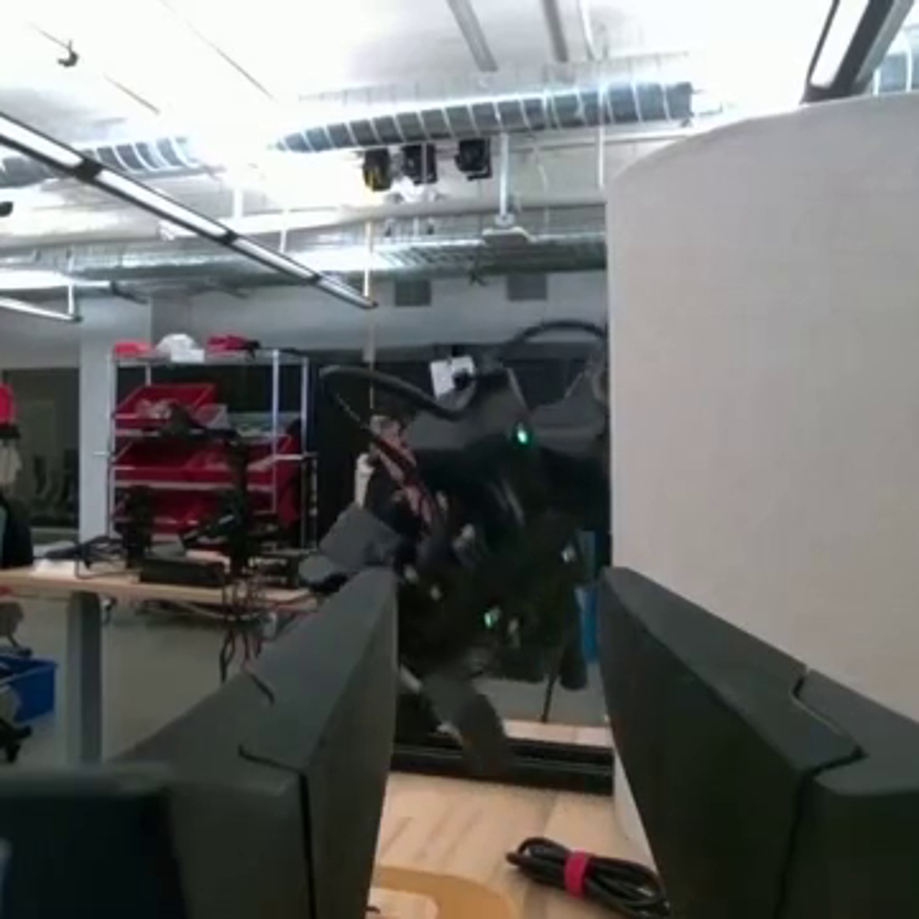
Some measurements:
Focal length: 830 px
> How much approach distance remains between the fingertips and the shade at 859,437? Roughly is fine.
Approx. 14 cm
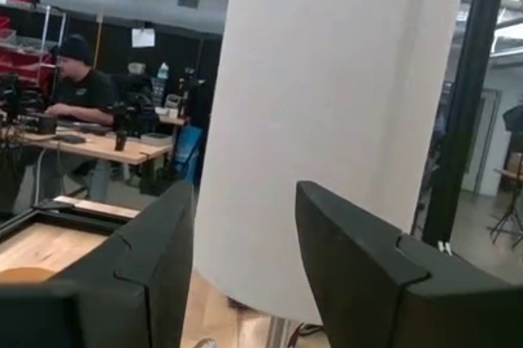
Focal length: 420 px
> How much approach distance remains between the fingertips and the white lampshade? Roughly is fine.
Approx. 14 cm
